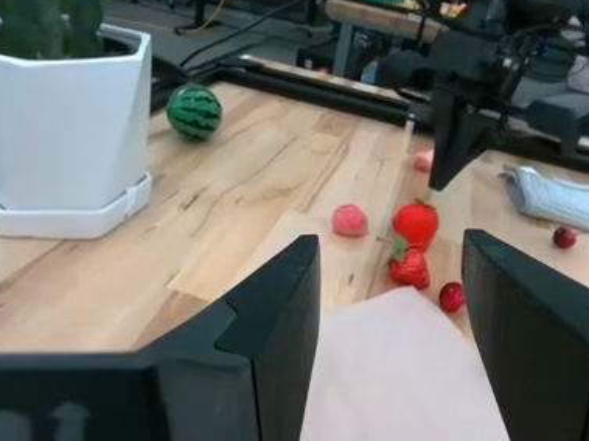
left or right from the jaws to the white pot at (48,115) ... left
forward gap from fingertips along the gripper's axis to the white pot ... 22.4 centimetres
